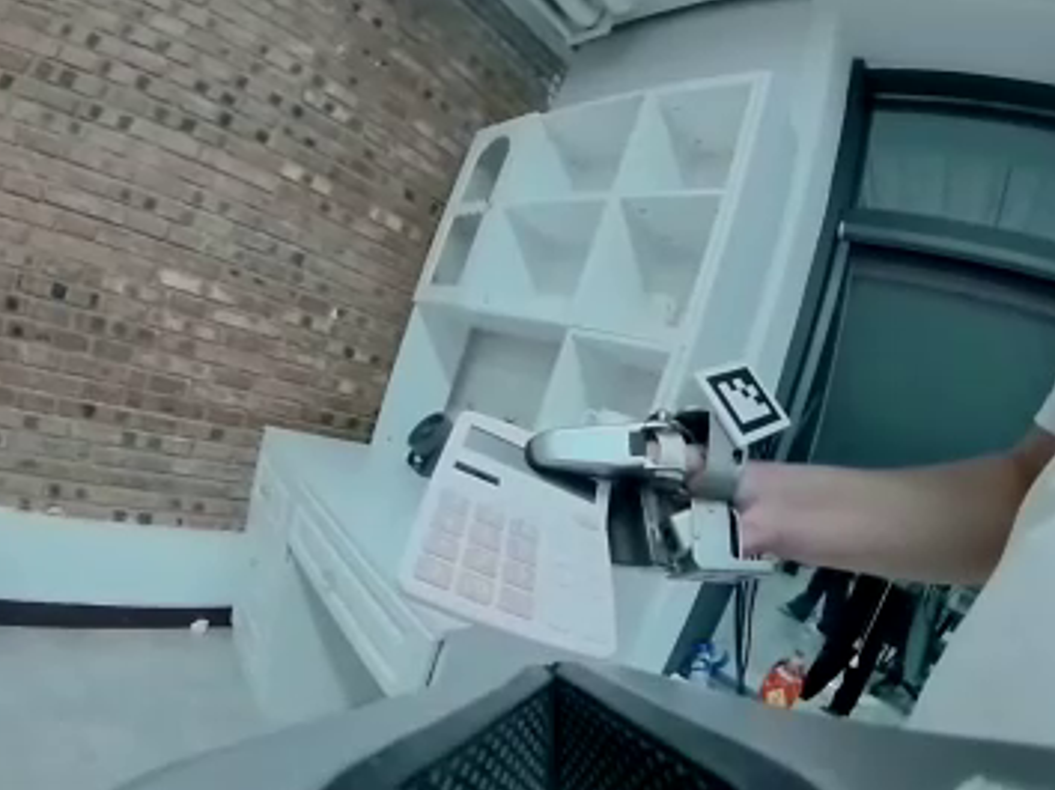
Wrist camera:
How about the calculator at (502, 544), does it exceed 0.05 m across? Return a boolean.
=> True
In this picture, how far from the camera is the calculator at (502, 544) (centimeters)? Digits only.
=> 25.0
